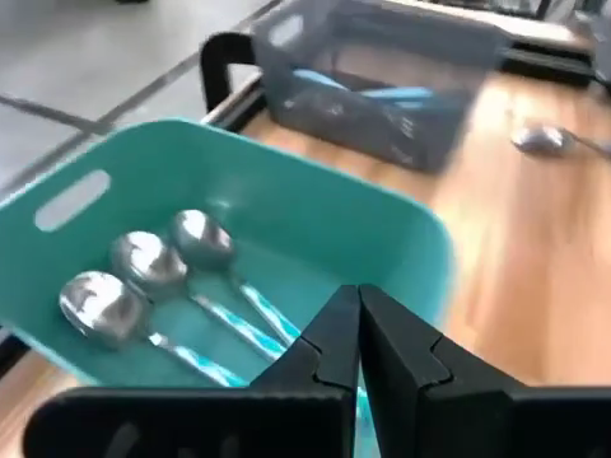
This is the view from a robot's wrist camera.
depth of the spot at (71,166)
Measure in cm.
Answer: 23.3 cm or so.
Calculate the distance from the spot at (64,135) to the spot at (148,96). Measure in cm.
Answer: It's about 43.8 cm.
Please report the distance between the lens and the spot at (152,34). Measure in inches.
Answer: I'd estimate 101.7 in.
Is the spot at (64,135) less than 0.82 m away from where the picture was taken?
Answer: no
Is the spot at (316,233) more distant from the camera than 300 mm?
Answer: no
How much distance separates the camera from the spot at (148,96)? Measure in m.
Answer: It's about 2.087 m away.
